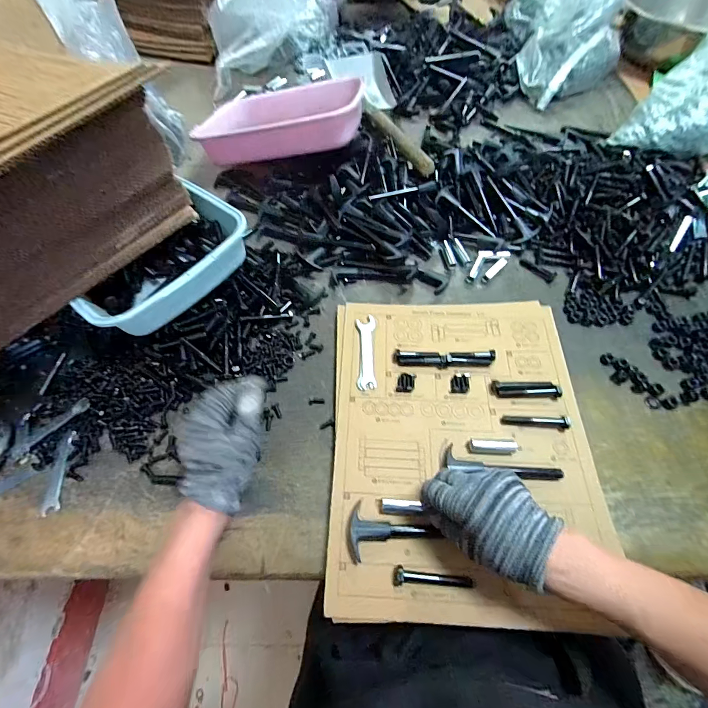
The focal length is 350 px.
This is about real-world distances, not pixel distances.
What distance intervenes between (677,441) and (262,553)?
1.685ft

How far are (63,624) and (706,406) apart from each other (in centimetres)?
133.0

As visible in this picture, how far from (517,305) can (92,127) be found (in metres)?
0.56

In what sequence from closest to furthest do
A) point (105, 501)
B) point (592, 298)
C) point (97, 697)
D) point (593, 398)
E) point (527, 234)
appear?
point (97, 697) < point (105, 501) < point (593, 398) < point (592, 298) < point (527, 234)

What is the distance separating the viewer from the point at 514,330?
19.46 inches

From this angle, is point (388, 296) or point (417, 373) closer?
point (417, 373)

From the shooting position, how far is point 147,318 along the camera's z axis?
0.43m

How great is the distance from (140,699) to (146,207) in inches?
19.19

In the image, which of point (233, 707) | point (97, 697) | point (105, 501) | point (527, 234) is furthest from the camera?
point (233, 707)

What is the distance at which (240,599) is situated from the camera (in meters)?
0.95

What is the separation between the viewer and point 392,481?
39.7cm

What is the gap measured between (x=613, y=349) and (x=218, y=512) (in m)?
0.55

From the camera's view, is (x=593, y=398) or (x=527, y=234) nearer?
(x=593, y=398)

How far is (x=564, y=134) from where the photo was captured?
738 mm

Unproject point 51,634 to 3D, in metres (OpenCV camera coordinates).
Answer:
(-0.687, 0.636, 0.787)

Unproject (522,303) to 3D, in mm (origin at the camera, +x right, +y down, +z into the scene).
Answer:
(251, -75, 516)

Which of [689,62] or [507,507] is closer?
[507,507]

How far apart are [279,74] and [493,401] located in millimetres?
999

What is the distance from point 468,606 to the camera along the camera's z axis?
13.25 inches

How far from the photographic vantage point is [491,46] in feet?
2.68

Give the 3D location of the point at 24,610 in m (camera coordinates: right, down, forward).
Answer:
(-0.690, 0.539, 0.727)

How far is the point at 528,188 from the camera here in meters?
0.63

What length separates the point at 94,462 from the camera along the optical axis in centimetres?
43.2
